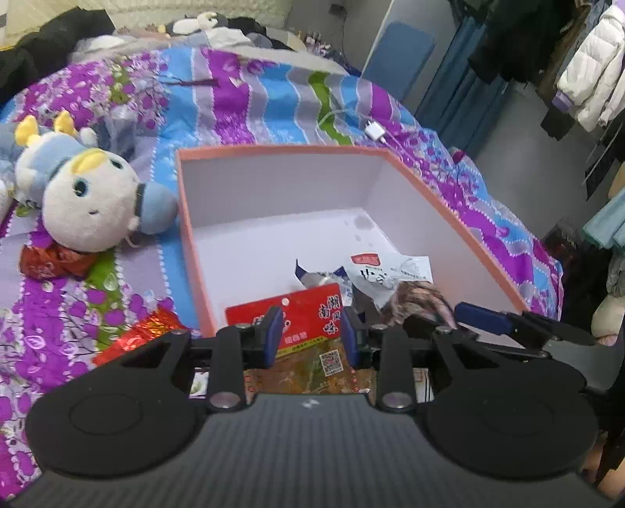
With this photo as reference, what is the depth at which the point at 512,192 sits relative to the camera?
1806 mm

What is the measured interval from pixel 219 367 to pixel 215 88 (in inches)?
23.08

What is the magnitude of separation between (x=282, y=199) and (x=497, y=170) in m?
2.144

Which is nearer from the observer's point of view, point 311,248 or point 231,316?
point 231,316

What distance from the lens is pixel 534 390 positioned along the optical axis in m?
0.051

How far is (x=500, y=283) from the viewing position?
0.289m

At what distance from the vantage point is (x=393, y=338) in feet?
0.307

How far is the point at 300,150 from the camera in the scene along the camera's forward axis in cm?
35.8

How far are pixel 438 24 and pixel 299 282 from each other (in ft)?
7.160

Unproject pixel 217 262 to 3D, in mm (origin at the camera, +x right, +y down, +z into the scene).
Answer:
(-115, 20, 344)

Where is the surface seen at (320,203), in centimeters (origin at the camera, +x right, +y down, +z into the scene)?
(1.4, -6.5, 44.6)

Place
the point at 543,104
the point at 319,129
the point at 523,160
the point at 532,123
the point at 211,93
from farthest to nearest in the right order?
1. the point at 523,160
2. the point at 532,123
3. the point at 543,104
4. the point at 319,129
5. the point at 211,93

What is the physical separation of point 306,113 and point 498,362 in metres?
0.669

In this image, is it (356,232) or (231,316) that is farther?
(356,232)

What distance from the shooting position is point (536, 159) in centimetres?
155.9

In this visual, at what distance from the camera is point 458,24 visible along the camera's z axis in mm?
1539

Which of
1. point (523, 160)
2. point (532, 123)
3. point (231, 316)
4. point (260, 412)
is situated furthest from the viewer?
point (523, 160)

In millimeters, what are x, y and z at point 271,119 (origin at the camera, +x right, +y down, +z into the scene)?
(-90, -278, 603)

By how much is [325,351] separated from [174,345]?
177mm

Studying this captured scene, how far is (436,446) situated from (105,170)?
1.138 ft

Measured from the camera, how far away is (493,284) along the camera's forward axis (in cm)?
29.8

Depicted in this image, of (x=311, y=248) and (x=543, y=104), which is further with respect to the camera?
(x=543, y=104)

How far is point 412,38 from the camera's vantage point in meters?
1.286
